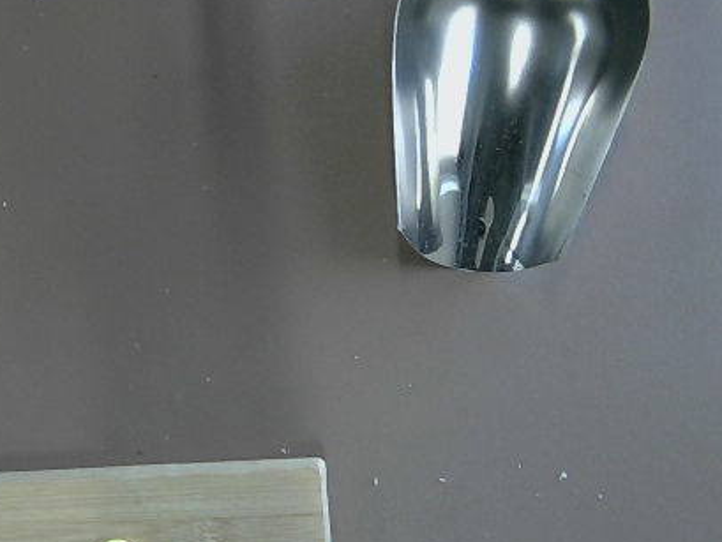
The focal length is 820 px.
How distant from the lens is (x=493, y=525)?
14.26 inches

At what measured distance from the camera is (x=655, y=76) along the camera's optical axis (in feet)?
1.17

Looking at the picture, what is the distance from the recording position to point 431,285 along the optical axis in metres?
0.36

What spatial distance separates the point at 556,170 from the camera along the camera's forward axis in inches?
13.14

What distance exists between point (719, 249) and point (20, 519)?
1.056 ft

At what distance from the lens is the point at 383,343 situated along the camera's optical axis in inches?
14.20

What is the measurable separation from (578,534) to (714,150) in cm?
17.2

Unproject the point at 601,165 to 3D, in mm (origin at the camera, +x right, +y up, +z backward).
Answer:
(95, 42, -332)

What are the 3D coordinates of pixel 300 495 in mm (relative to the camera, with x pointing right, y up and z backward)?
(-26, -95, -348)

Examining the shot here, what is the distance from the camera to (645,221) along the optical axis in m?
0.36

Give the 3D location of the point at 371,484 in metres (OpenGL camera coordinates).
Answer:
(0.004, -0.094, -0.362)

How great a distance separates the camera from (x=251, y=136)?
1.177 ft

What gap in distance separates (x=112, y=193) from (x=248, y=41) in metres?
0.09

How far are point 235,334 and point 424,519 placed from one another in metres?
0.12

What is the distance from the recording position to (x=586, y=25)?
12.79 inches

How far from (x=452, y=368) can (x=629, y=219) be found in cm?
9.8

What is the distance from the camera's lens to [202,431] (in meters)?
0.36

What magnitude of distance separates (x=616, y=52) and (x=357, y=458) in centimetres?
19.8
